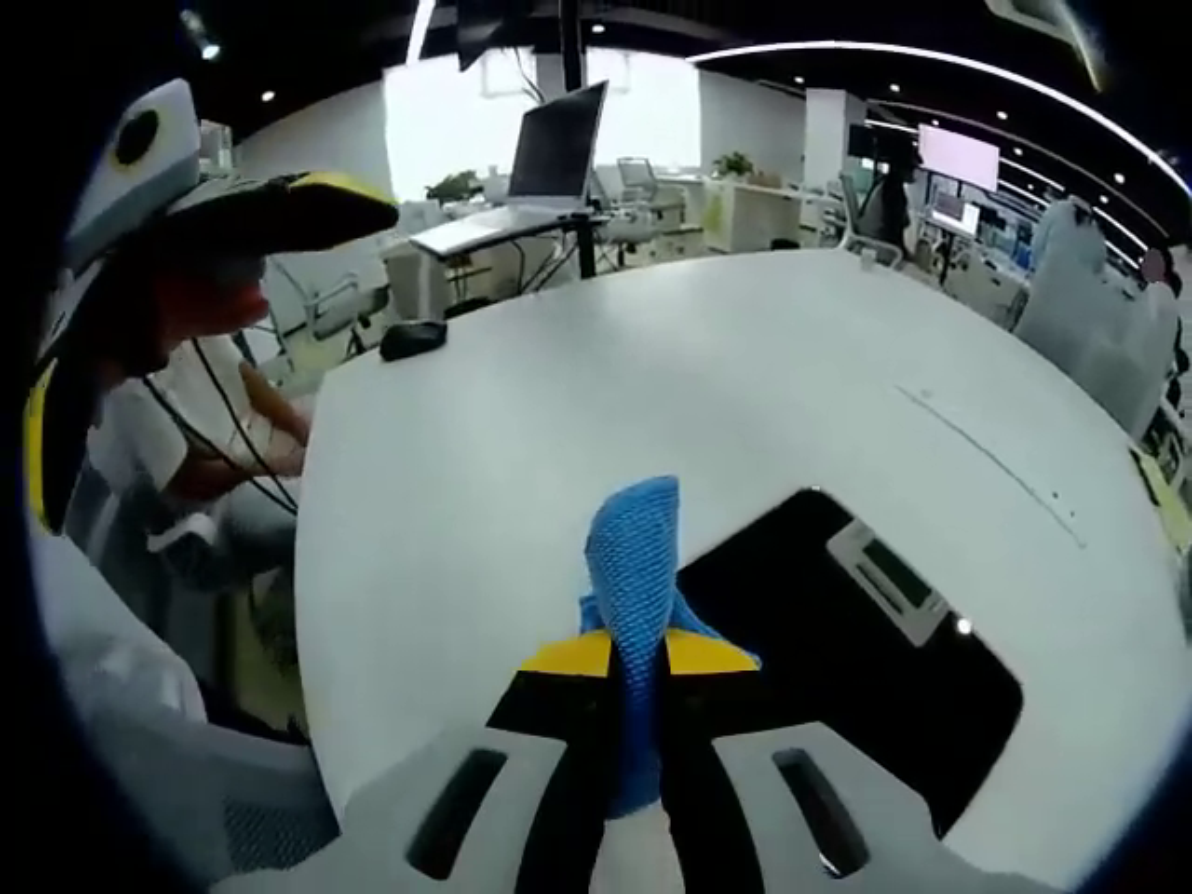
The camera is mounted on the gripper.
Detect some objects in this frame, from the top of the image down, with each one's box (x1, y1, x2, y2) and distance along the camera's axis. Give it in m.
1. laptop: [410, 82, 607, 259], 0.608 m
2. computer monitor: [508, 82, 607, 201], 0.578 m
3. green potted plant: [713, 151, 754, 179], 3.127 m
4. gray office chair: [616, 156, 659, 203], 3.232 m
5. green potted plant: [427, 169, 482, 205], 1.992 m
6. gray office chair: [840, 173, 905, 268], 1.422 m
7. gray office chair: [268, 257, 389, 341], 1.578 m
8. black computer mouse: [380, 320, 447, 361], 0.434 m
9. black digital scale: [678, 490, 1023, 836], 0.169 m

